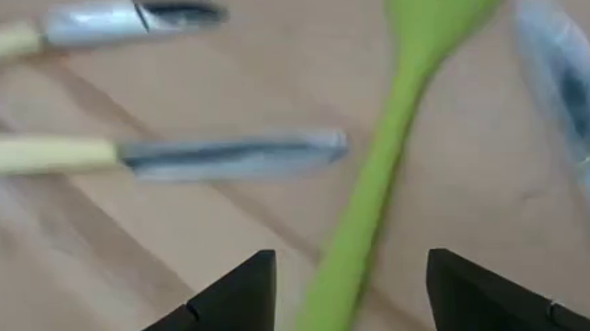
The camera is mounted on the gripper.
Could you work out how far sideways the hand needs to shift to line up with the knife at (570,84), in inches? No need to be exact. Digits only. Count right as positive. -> 3
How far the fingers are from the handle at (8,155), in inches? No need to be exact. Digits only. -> 8
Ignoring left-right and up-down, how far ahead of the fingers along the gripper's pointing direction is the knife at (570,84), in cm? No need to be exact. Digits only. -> 4
